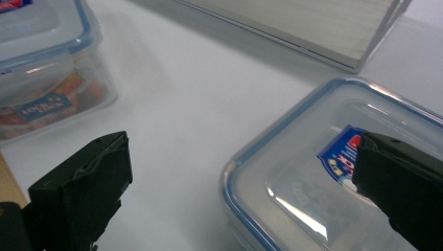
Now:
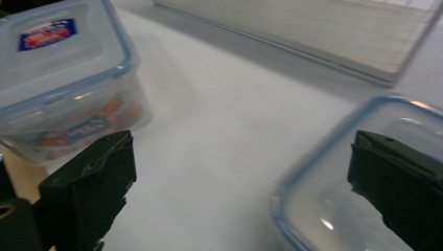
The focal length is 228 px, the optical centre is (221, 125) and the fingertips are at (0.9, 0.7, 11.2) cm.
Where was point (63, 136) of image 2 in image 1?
[16, 114]
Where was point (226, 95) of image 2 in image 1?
[194, 77]
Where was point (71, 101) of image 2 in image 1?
[22, 76]
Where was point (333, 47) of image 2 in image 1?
[303, 32]
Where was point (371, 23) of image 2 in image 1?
[341, 11]
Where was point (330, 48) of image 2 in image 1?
[300, 33]
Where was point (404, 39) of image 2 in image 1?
[370, 27]
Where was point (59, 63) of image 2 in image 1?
[8, 34]
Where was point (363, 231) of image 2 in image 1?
[304, 203]
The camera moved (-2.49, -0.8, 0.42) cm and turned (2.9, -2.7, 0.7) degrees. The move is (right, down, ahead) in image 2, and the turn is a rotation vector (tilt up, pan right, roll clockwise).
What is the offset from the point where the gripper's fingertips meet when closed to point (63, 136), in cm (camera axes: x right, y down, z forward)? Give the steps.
Match in image 1: (16, 114)
Lens distortion: small
Corrected for the turn = (16, 114) rotated by (-2.9, 2.7, -0.7) degrees = (35, 128)
Shift in x = 35 - 63 = -28 px
Pixels from centre = 35 - 221 = -186 px
Depth = (focal length * move right - pixels from centre * move ahead) / shift = (228 * (-2.49) - (-186) * 0.42) / (-28) = (-567.72 - (-78.12)) / (-28) = -489.6 / (-28) = 17.5 cm
Right of the camera ≈ -12.3 cm
Down from the camera ≈ 0.9 cm
Offset = (right, down, depth) - fingertips = (-12.3, 0.9, 17.5) - (0.9, 0.7, 11.2) = (-13.2, 0.2, 6.3) cm
Would closing now pinch that exact spot? no
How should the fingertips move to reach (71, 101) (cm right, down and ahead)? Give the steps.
Match in image 1: (22, 76)
Lens distortion: small
Corrected for the turn = (22, 76) rotated by (-2.9, 2.7, -0.7) degrees = (41, 92)
Shift in x = 41 - 71 = -30 px
Pixels from centre = 41 - 221 = -180 px
Depth = (focal length * move right - pixels from centre * move ahead) / shift = (228 * (-2.49) - (-180) * 0.42) / (-30) = (-567.72 - (-75.6)) / (-30) = -492.12 / (-30) = 16.4 cm
Right of the camera = (x - centre x) * depth / focal length = (71 - 221) * 16.4 / 228 = -10.8 cm
Down from the camera = (y - centre y) * depth / focal length = (101 - 125) * 16.4 / 228 = -1.7 cm
Offset = (right, down, depth) - fingertips = (-10.8, -1.7, 16.4) - (0.9, 0.7, 11.2) = (-11.7, -2.4, 5.2) cm
Would closing now pinch that exact spot? no
